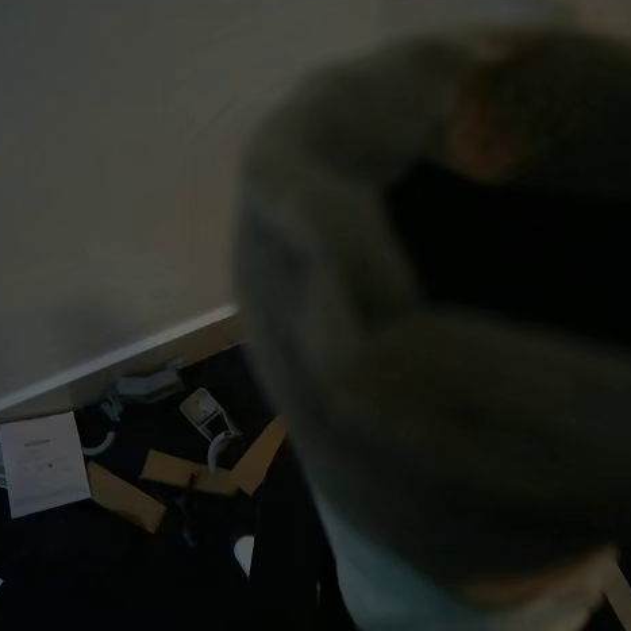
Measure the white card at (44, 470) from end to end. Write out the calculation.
Physical size: about 11.5 cm
Endpoints: (35, 418), (51, 507)
Apparent size = sqrt((51 - 35)^2 + (507 - 418)^2) = 90 px
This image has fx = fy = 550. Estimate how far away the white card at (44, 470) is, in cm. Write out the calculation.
Distance = focal length * physical size / apparent size = 550 * 11.5 / 90 = 70.3 cm
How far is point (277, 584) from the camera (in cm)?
9.7
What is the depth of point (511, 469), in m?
0.062
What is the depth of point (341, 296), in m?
0.072
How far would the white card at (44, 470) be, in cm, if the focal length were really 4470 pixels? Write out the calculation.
Distance = focal length * physical size / apparent size = 4470 * 11.5 / 90 = 571.2 cm
